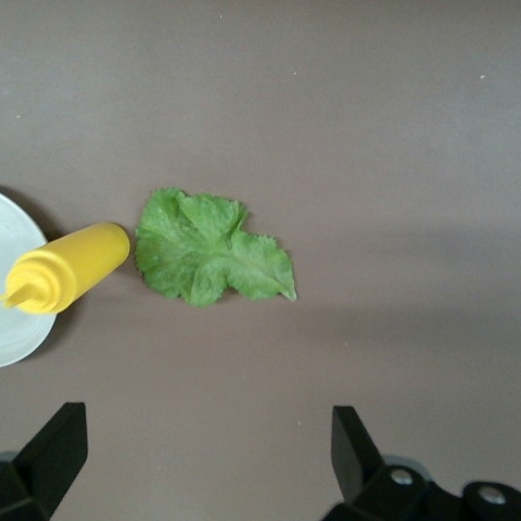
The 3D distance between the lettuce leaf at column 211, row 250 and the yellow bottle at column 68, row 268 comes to six inches.
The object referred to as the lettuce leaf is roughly six inches long.
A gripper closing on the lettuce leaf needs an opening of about four inches.
